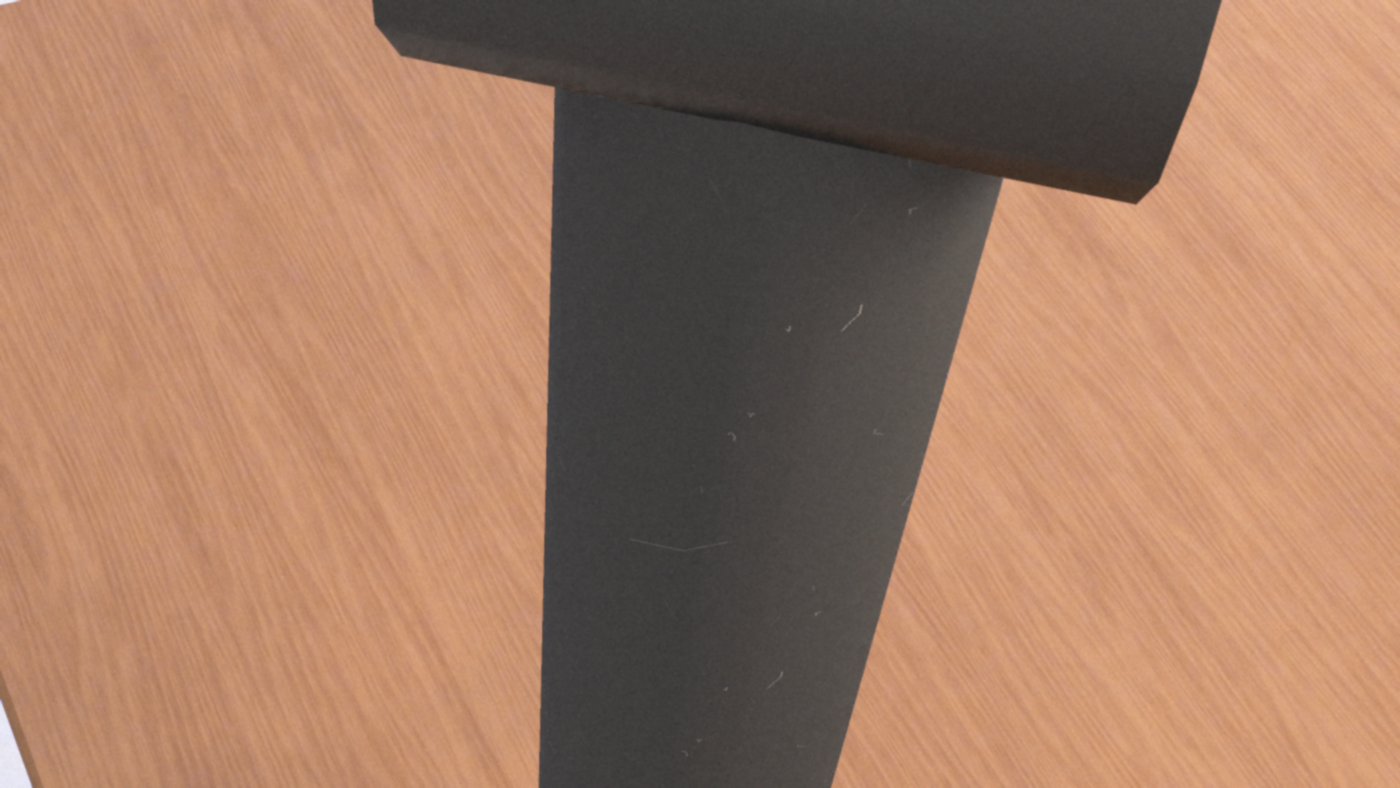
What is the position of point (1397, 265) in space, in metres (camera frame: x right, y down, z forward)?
(0.361, -0.067, 1.274)

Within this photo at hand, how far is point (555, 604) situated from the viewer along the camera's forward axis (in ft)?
1.806

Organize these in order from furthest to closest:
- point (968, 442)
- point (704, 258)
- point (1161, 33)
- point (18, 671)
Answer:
point (968, 442) > point (18, 671) > point (704, 258) > point (1161, 33)

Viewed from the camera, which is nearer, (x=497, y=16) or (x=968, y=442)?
(x=497, y=16)

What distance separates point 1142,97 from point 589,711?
28.1 cm

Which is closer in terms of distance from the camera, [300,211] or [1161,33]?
[1161,33]

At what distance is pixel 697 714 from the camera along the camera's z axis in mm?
544

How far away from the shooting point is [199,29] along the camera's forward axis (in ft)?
4.277

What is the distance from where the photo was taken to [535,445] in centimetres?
113.6

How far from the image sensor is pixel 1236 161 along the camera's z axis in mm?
1316

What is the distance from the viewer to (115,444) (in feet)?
3.647

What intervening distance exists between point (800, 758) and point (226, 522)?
562 millimetres

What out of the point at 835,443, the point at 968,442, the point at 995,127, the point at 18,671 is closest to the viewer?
the point at 995,127

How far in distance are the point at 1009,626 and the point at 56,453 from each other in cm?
43.3

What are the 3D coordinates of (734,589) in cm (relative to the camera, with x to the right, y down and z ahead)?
(0.7, 3.9, 49.2)

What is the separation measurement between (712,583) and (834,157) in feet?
0.466

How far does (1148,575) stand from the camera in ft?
3.677

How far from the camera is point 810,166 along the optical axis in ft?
1.223

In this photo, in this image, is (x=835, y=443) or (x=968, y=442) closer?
(x=835, y=443)

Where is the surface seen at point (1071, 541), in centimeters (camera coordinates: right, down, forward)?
(17.1, 6.8, 112.9)

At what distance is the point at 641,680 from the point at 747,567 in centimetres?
6.5

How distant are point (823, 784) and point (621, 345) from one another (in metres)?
0.219

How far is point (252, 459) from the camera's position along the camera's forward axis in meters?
1.114
